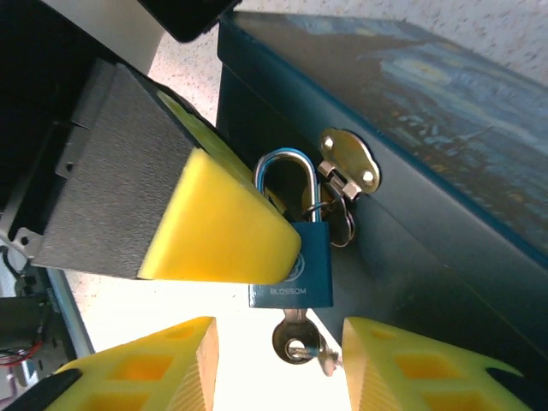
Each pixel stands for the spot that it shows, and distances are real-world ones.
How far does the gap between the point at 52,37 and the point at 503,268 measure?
0.125 meters

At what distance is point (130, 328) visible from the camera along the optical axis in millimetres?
348

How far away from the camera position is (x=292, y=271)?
10.1 centimetres

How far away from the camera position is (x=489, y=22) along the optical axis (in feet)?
0.680

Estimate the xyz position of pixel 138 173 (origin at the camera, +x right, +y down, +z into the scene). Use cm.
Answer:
(-3.3, -0.9, 8.1)

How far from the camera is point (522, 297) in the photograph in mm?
69

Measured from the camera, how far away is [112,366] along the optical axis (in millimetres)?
66

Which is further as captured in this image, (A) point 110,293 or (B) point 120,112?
(A) point 110,293

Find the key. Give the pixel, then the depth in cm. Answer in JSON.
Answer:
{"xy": [295, 339], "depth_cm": 10.2}

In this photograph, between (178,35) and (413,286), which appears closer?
(413,286)

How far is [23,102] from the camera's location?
0.297 ft

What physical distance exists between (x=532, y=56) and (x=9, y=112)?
0.250 metres

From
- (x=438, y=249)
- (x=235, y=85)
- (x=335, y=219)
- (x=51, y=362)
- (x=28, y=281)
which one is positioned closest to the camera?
(x=438, y=249)

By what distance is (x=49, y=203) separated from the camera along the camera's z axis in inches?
4.11

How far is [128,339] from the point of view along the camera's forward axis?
34.7 cm

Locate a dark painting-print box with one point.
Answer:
(428, 154)

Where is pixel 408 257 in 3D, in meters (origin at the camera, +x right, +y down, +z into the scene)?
(0.037, 0.013, 0.093)

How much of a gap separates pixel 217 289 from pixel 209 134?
0.689 ft

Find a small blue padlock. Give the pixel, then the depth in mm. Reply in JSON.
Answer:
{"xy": [296, 269], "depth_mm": 101}
